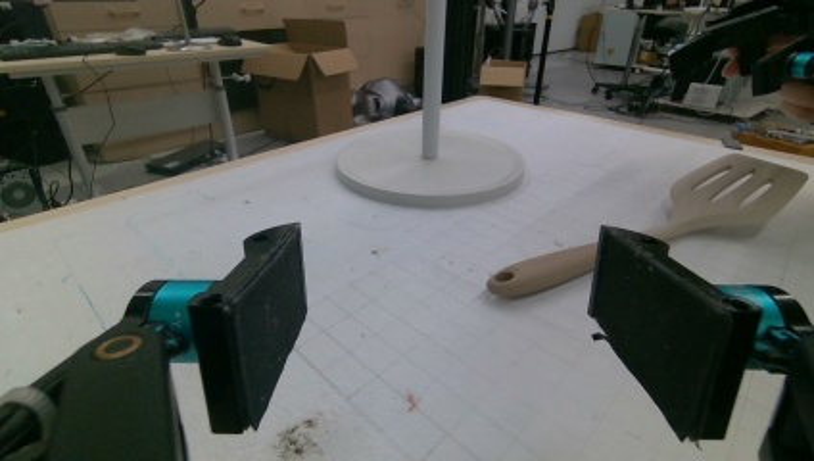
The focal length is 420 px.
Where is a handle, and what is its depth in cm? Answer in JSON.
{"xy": [550, 269], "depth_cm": 27.8}
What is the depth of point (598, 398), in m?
0.207
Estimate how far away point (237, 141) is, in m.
2.512
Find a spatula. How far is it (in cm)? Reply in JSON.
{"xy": [742, 187], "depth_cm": 36.2}
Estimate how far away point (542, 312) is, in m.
0.262
